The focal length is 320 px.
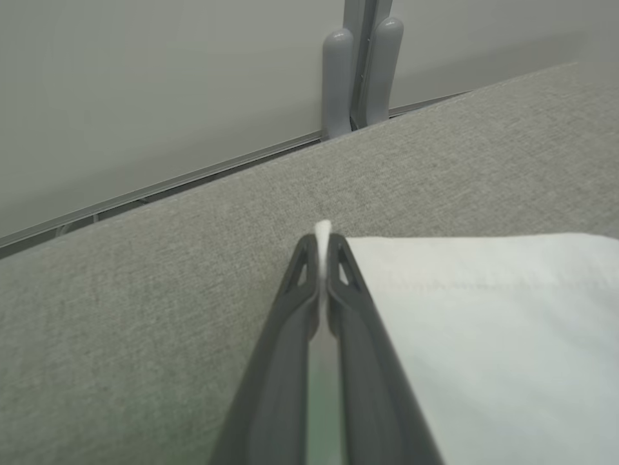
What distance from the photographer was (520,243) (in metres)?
0.112

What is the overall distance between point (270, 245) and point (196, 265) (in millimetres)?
28

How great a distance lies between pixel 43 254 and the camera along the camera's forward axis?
0.429ft

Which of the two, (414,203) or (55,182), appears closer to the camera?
(414,203)

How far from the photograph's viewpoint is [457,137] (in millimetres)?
144

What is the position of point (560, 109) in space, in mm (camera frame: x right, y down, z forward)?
(129, -63, 149)

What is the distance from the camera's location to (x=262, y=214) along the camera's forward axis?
13.0cm

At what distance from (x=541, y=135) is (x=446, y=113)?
0.045 meters

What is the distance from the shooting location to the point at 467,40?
0.417m

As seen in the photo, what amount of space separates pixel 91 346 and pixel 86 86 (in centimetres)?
32.4

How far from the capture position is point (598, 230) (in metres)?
0.110

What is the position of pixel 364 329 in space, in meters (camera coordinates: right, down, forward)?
(0.012, 0.022, 0.070)

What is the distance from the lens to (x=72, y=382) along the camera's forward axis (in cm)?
10.2

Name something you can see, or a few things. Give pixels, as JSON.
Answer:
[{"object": "white sleeve", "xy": [499, 335]}]

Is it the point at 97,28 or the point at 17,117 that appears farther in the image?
the point at 17,117

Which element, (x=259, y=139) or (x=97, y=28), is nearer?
(x=97, y=28)

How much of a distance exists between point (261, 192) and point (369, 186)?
0.046m

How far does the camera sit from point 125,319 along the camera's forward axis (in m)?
0.111
